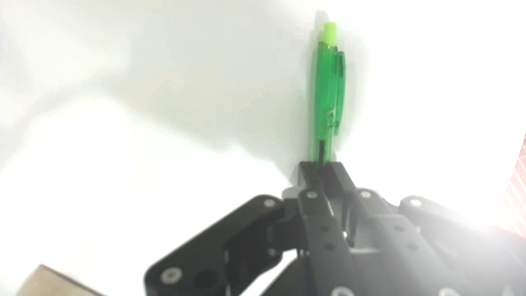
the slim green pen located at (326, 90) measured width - 1.5 centimeters
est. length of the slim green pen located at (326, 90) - 7.1 centimeters
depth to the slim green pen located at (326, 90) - 15.1 centimeters
